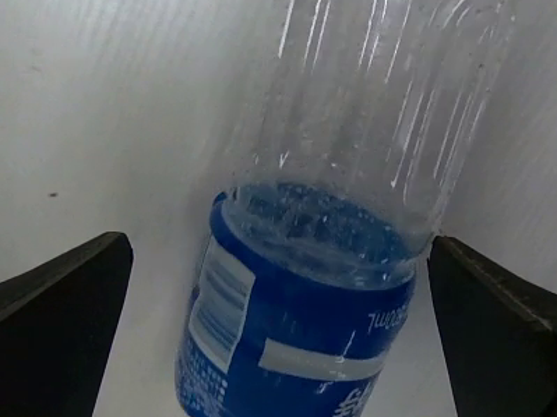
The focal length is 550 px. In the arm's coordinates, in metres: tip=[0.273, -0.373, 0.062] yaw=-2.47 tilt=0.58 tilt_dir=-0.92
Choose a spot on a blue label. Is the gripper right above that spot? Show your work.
Blue label: at (284, 349)
Spot straight below the gripper: (276, 248)
Error right in the picture ≈ 0.002 m
Error up in the picture ≈ -0.020 m
Picture right, in the arm's axes = (cos(yaw), sin(yaw)) = (cos(-2.47), sin(-2.47)) = (-0.783, -0.622)
Picture up, in the arm's axes = (-sin(yaw), cos(yaw)) = (0.622, -0.783)
Move = error right * picture right + error up * picture up = 0.002 * (-0.783, -0.622) + (-0.020) * (0.622, -0.783) = (-0.014, 0.014) m
Goal = tip + move = (0.273, -0.373) + (-0.014, 0.014) = (0.259, -0.359) m
Length of the move = sqrt((-0.014)^2 + 0.014^2) = 0.01980 m
Lined up (within 0.02 m)? 0.01980 < 0.02, so yes
